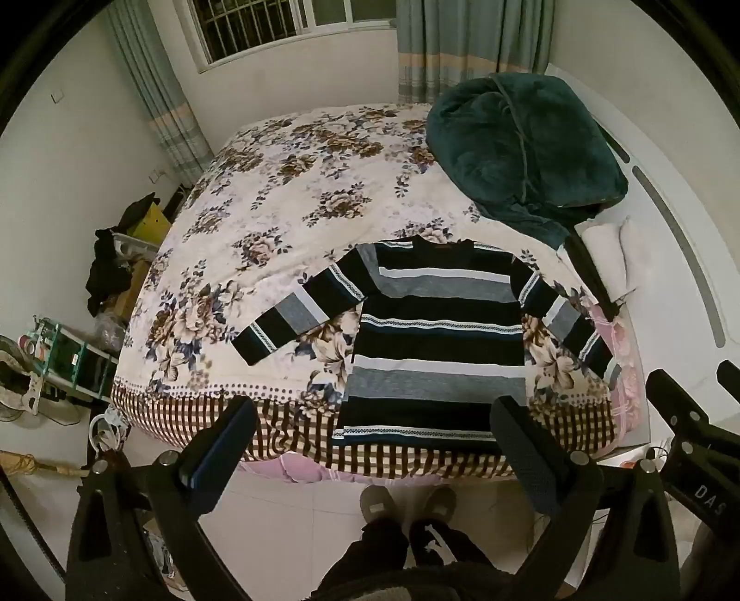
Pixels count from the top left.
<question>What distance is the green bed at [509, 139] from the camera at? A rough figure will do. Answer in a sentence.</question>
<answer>I don't see the green bed anywhere in the frame.</answer>
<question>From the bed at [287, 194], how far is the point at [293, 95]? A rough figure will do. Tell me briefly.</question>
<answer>About 1.05m.</answer>
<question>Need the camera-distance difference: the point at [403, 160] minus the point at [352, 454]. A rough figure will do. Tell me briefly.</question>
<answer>Estimated 0.45m.</answer>
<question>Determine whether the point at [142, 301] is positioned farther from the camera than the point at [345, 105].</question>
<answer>No</answer>
